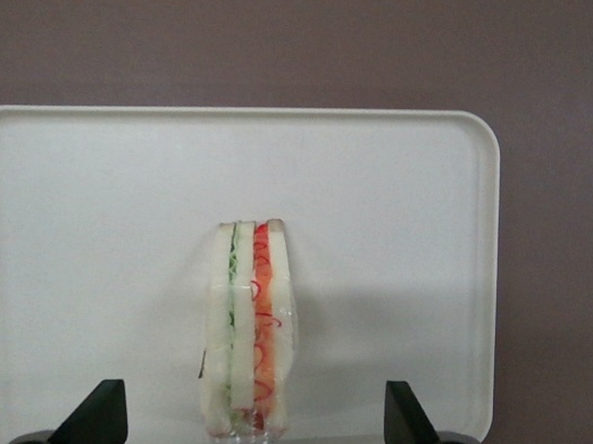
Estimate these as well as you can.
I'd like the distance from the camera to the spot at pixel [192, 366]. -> The distance between the lens and the spot at pixel [192, 366] is 31.7 centimeters.
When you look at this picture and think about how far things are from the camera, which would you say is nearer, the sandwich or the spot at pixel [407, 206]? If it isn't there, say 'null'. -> Of the sandwich and the spot at pixel [407, 206], the one in front from the camera's view is the sandwich.
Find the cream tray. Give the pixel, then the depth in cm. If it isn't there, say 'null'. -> [74, 219], 30.6 centimeters
